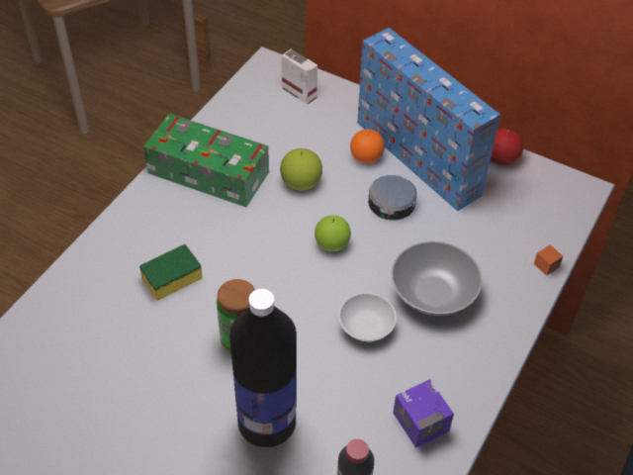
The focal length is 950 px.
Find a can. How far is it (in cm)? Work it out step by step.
Position in the image: (392, 197)
Edge pixels: (368, 197), (415, 197)
Apparent span = 415 - 368 = 47 px
Physical span ≈ 8.3 cm
Depth = focal length * physical span / apparent span = 950 * 8.3 / 47 = 167.8 cm
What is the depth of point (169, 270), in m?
1.550
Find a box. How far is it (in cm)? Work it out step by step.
Position in the image: (422, 413)
Edge pixels: (407, 389), (438, 436)
Apparent span = sqrt((438 - 407)^2 + (436 - 389)^2) = 56 px
Physical span ≈ 8.1 cm
Depth = focal length * physical span / apparent span = 950 * 8.1 / 56 = 137.4 cm
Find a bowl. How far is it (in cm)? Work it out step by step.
Position in the image: (367, 317)
Edge pixels: (338, 317), (396, 317)
Apparent span = 396 - 338 = 58 px
Physical span ≈ 9.2 cm
Depth = focal length * physical span / apparent span = 950 * 9.2 / 58 = 150.7 cm
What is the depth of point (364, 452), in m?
1.272
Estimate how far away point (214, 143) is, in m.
1.690
